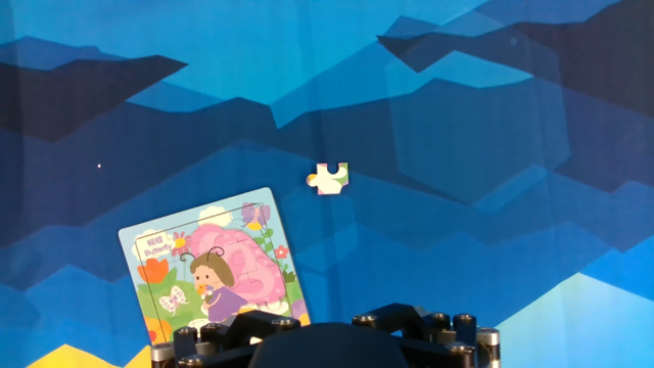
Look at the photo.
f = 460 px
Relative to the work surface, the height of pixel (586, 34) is 0.000 m.
